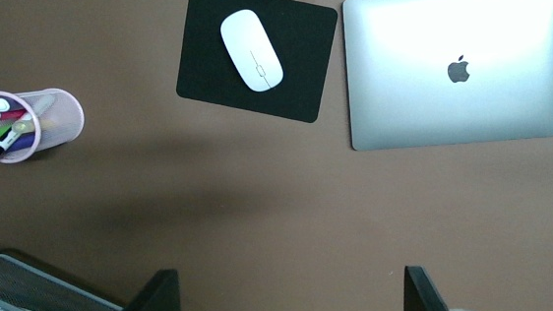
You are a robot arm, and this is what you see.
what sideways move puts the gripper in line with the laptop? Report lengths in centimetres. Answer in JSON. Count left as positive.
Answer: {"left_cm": -21.3}
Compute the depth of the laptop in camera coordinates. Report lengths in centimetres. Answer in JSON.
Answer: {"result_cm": 52.0}
